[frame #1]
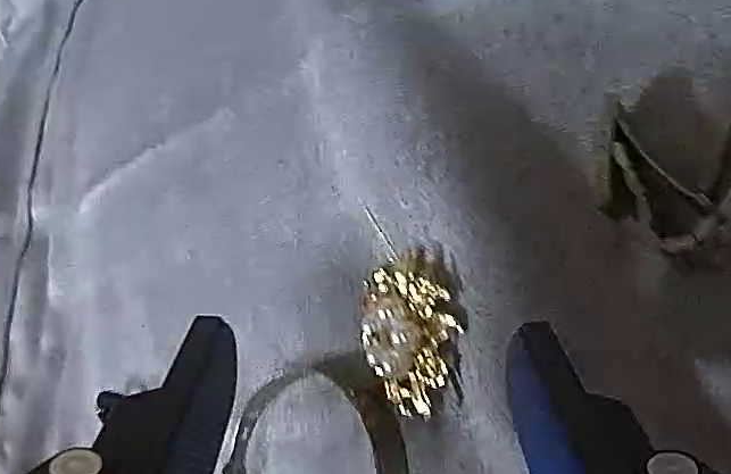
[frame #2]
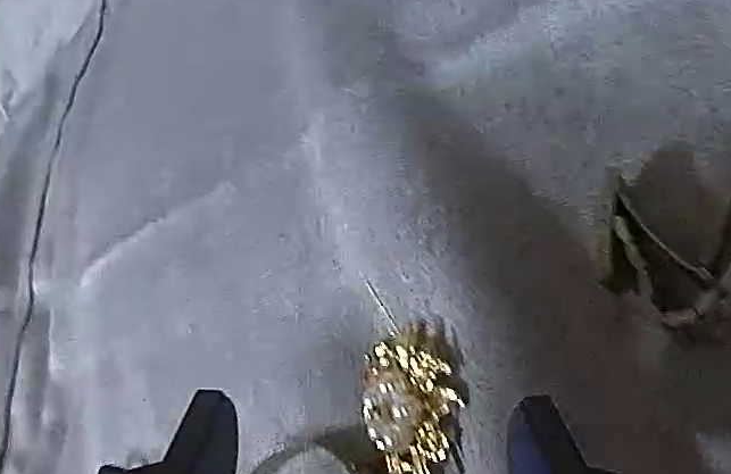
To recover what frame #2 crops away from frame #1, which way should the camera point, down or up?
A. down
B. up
A

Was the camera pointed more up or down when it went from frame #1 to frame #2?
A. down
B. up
B

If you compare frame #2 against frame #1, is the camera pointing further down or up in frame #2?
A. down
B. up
B

